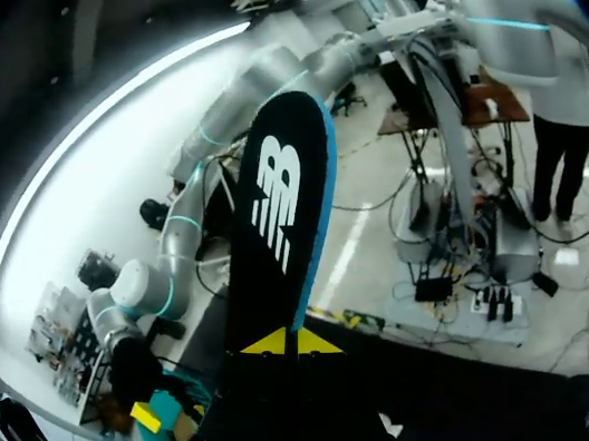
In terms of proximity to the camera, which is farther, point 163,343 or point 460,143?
point 163,343

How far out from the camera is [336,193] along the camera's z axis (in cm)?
231.8

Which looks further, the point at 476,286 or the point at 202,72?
the point at 202,72

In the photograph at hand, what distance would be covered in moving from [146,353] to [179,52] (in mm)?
3705

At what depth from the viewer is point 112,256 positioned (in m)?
2.241

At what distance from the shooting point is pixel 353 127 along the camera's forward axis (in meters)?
3.238

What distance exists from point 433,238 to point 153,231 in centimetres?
302.1

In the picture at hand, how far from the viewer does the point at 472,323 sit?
773 millimetres

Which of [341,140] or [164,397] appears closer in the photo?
[164,397]

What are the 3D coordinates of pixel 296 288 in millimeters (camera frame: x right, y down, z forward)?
(1, 36, 119)

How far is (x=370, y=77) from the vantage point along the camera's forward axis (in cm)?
477.9

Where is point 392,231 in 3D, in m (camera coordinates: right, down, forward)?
(0.692, 0.067, 1.571)

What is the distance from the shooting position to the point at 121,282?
1.194 ft

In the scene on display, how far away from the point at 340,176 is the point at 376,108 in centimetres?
173.5

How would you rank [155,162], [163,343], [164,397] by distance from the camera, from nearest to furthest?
[164,397], [163,343], [155,162]

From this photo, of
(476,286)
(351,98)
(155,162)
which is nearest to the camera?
(476,286)

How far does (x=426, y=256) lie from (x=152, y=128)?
133.12 inches

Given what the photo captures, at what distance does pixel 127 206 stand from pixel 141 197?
21.7cm

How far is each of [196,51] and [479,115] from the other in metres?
3.996

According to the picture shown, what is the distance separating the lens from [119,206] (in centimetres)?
235.9

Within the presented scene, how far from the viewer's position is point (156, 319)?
262.6 centimetres

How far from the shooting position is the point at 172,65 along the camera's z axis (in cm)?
268.3

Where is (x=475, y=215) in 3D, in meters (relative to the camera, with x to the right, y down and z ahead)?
(0.857, -0.044, 0.875)
